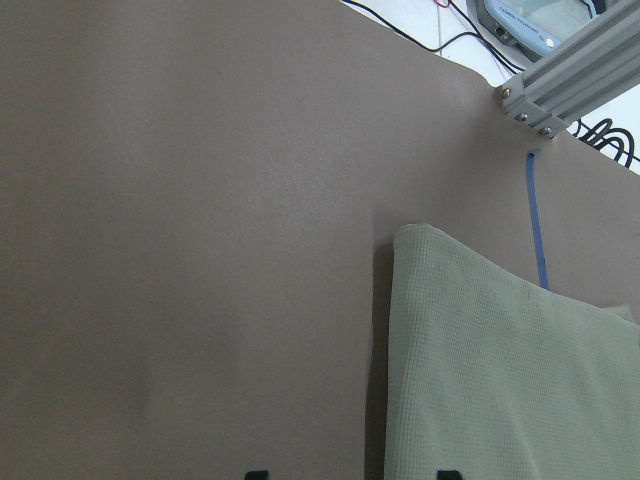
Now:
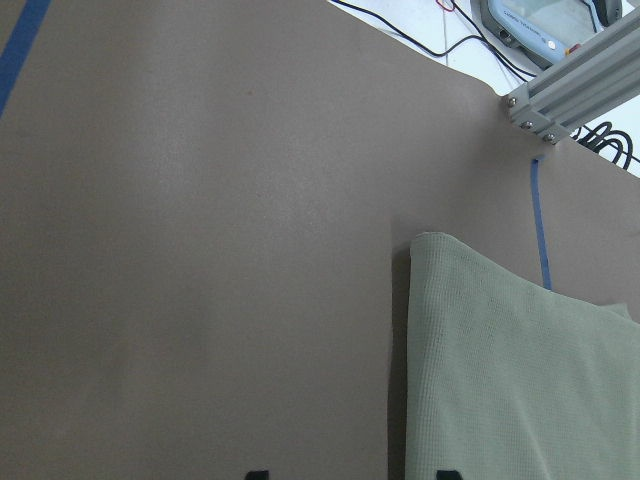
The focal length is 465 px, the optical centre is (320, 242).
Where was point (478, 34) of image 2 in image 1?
[473, 31]
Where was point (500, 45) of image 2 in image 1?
[496, 42]
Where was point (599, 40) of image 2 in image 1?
[595, 26]
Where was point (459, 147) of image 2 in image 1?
[449, 138]
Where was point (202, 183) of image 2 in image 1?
[161, 166]
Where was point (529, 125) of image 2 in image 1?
[524, 117]
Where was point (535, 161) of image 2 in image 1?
[531, 155]
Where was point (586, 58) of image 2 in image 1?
[583, 44]
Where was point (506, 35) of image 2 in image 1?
[503, 32]
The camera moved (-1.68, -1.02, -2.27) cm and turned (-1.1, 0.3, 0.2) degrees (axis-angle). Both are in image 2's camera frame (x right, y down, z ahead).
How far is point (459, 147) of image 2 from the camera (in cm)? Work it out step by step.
Match in image 1: (449, 138)
Lens distortion: small
Corrected for the turn = (449, 138) rotated by (1.1, -0.3, -0.2) degrees = (447, 128)
Parallax in y = 128 - 147 = -19 px
Pixels from centre = 128 - 242 = -114 px
Depth = (focal length * move down - pixels from centre * move ahead) / parallax = (465 * (-1.02) - (-114) * (-2.27)) / (-19) = (-474.3 - 258.78) / (-19) = -733.08 / (-19) = 38.6 cm
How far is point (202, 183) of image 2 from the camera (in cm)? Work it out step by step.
Match in image 1: (161, 166)
Lens distortion: small
Corrected for the turn = (161, 166) rotated by (1.1, -0.3, -0.2) degrees = (157, 157)
Parallax in x = 157 - 202 = -45 px
Pixels from centre = 157 - 320 = -163 px
Depth = (focal length * move right - pixels from centre * move ahead) / parallax = (465 * (-1.68) - (-163) * (-2.27)) / (-45) = (-781.2 - 370.01) / (-45) = -1151.21 / (-45) = 25.6 cm
